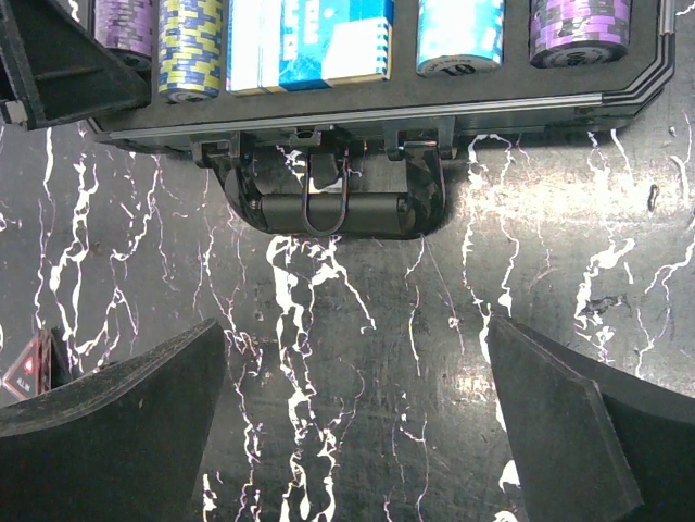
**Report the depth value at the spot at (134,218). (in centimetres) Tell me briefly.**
From the lens, the spot at (134,218) is about 36.6 cm away.

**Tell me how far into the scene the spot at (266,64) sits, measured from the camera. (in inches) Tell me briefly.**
The estimated depth of the spot at (266,64) from the camera is 9.8 in.

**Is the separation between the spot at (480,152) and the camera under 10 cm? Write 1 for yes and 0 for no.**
0

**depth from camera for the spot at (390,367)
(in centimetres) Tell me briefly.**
The distance from the camera to the spot at (390,367) is 28.7 cm.

